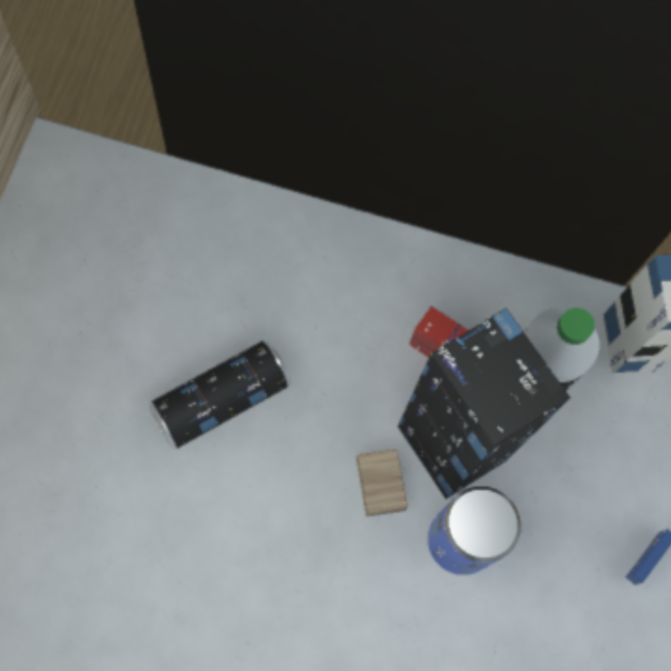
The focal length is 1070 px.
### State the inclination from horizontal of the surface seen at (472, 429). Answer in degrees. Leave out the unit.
89

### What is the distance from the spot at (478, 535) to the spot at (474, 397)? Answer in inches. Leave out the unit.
6

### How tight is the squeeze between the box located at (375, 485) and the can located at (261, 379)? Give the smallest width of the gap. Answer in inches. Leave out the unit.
4

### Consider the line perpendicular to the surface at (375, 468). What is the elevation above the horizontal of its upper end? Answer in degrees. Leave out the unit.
90

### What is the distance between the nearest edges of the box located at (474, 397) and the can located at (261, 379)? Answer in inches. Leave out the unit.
4

